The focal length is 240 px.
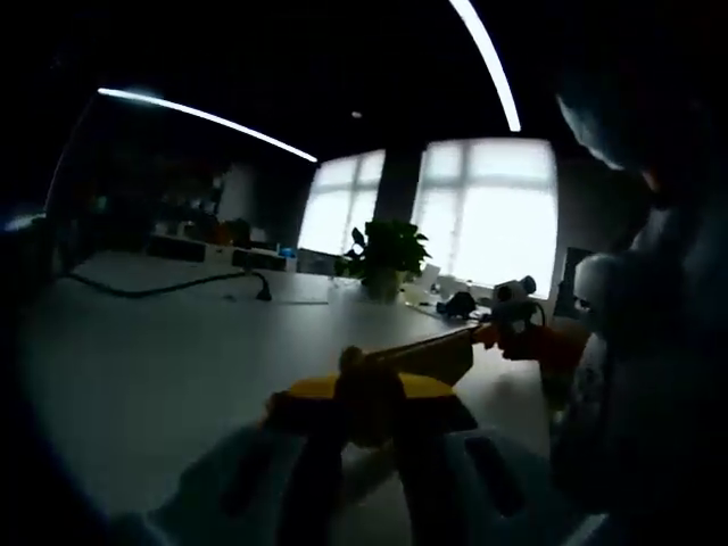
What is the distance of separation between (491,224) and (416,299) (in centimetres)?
180.6

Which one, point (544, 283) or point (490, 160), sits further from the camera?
point (490, 160)

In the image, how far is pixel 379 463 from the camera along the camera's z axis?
12.8cm

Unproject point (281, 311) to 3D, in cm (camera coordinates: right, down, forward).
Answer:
(-19.2, 8.6, 48.4)

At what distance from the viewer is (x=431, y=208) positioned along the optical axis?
2762mm

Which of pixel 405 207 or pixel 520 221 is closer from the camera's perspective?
pixel 520 221

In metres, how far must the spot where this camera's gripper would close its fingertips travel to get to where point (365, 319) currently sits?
0.467

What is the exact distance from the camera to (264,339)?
0.310 m

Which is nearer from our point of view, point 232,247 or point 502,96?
point 502,96

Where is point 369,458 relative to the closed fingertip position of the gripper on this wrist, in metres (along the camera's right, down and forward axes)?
(0.001, 0.084, 0.008)

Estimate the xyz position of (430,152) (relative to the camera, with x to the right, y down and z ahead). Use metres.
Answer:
(0.785, -1.554, 2.805)

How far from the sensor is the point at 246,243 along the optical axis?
2910 millimetres

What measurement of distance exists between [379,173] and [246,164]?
9.758 feet

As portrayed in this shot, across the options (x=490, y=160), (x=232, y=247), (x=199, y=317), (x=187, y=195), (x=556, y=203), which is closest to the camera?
(x=199, y=317)

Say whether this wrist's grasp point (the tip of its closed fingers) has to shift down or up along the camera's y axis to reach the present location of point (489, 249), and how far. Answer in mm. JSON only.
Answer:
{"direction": "up", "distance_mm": 275}

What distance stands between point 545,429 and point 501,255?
2370 mm

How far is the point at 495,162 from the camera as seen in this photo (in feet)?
7.376

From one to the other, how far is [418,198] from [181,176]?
14.012ft

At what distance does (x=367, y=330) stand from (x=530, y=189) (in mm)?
2465

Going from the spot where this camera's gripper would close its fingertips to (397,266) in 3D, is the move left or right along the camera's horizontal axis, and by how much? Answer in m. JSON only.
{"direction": "right", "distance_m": 0.124}

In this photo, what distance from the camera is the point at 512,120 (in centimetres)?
165.2

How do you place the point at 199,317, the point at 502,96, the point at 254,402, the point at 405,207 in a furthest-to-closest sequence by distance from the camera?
1. the point at 405,207
2. the point at 502,96
3. the point at 199,317
4. the point at 254,402

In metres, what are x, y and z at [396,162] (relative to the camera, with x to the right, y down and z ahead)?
(0.361, -1.546, 3.131)

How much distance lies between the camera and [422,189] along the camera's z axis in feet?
9.377

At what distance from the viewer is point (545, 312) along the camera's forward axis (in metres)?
1.843

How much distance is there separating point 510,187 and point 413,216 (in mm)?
1254

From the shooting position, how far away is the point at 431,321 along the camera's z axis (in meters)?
0.712
